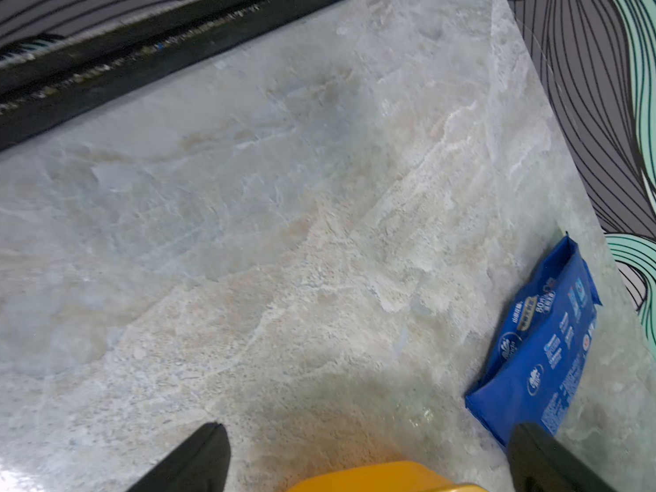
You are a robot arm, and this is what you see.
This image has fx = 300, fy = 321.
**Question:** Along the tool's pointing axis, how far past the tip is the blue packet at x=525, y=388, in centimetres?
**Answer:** Looks like 13.0 centimetres.

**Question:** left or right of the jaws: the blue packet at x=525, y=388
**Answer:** Right, as far as I can tell.

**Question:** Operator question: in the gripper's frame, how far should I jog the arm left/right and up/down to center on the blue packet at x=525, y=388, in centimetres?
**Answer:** Shift 14.1 centimetres right and 12.1 centimetres down.

